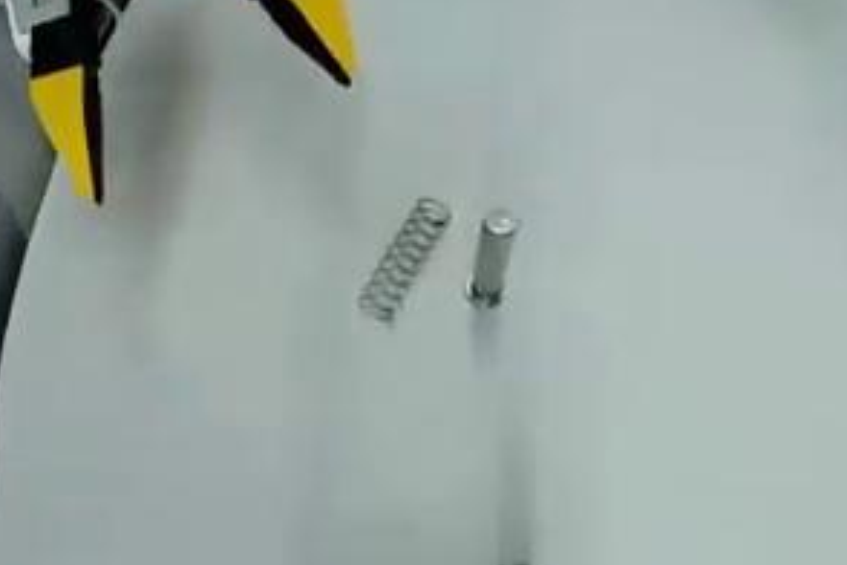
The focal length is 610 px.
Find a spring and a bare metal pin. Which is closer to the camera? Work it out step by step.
Spring: at (419, 234), depth: about 24.5 cm
Bare metal pin: at (496, 229), depth: about 19.0 cm
Compare the depths: 19.0 < 24.5
Answer: bare metal pin
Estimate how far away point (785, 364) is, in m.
0.250
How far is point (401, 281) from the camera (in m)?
0.241
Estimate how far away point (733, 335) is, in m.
0.251
